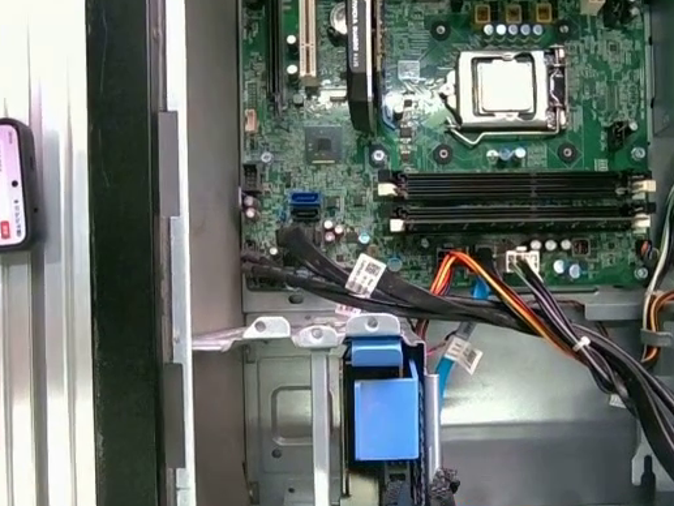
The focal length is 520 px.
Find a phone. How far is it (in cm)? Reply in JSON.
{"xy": [3, 159], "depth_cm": 30.7}
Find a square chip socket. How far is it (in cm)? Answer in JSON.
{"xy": [510, 93], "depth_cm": 30.4}
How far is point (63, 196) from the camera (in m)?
0.32
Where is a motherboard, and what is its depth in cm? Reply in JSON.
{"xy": [426, 120], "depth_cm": 30.8}
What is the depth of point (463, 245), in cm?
30.2
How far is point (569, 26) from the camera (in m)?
0.31
